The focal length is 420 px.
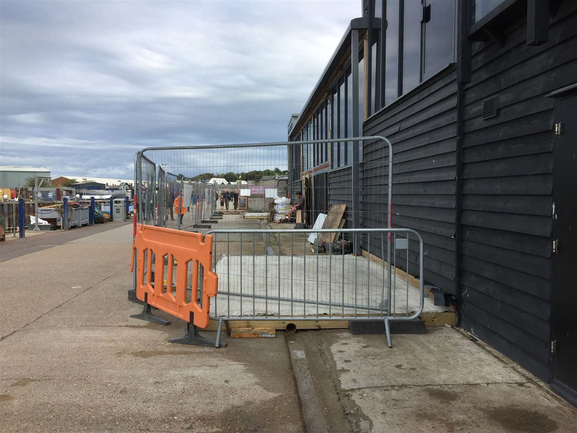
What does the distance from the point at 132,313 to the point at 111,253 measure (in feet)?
22.8

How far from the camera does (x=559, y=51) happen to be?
3.52 meters

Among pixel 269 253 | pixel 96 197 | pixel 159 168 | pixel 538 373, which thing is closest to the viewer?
pixel 538 373

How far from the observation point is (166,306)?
5.29 m

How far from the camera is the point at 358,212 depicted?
29.2ft

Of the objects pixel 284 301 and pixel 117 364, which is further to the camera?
pixel 284 301

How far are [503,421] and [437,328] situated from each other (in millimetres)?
2091

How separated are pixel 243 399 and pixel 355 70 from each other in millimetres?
8306

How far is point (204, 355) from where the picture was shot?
4.52 m

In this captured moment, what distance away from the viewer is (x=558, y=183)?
3.47 m

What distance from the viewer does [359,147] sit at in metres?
9.40

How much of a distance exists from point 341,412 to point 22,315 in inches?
193

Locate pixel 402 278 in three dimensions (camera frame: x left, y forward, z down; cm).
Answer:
(-190, 702, 104)

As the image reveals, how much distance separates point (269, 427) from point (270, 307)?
2540 mm

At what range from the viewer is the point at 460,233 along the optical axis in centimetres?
517

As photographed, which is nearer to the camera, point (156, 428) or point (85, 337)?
point (156, 428)

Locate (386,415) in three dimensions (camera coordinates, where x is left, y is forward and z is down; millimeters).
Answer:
(-748, 3227, 1526)

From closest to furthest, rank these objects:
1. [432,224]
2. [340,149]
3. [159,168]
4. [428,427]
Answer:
[428,427] < [432,224] < [159,168] < [340,149]

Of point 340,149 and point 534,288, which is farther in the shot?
point 340,149

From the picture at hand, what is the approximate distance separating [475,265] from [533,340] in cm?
116

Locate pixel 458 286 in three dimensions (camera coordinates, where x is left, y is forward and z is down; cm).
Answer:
(-210, 518, 86)

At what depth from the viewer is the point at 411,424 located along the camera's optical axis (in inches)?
121

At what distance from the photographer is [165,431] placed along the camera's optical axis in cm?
304
